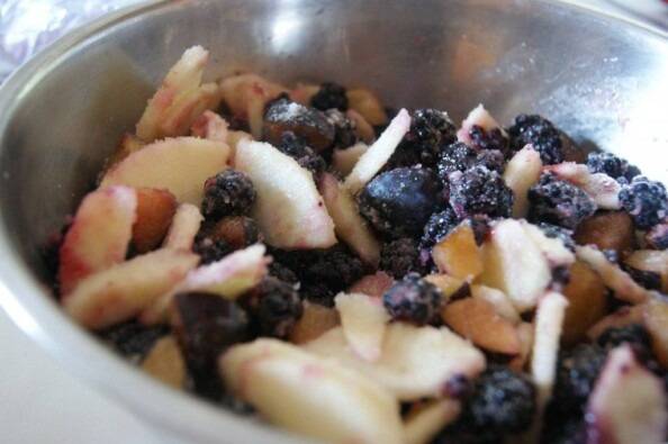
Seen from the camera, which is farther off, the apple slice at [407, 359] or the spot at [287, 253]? spot at [287, 253]
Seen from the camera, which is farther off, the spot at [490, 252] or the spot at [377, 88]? spot at [377, 88]
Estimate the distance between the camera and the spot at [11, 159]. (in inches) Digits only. 15.4
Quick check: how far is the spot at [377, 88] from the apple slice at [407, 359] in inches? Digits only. 8.0
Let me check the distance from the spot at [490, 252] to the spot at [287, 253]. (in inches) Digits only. 2.9
